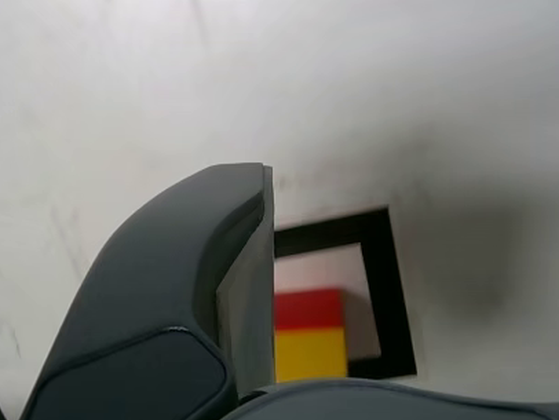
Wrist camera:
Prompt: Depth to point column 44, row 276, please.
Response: 30.7 centimetres.

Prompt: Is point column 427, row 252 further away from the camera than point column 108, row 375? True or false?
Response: True.

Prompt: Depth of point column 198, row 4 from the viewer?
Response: 25.4 centimetres.

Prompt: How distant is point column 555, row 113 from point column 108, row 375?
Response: 25.7 centimetres.

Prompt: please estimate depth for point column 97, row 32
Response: 26.1 centimetres.

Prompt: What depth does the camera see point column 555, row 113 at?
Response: 26.3 centimetres.

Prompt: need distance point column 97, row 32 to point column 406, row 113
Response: 15.6 centimetres.

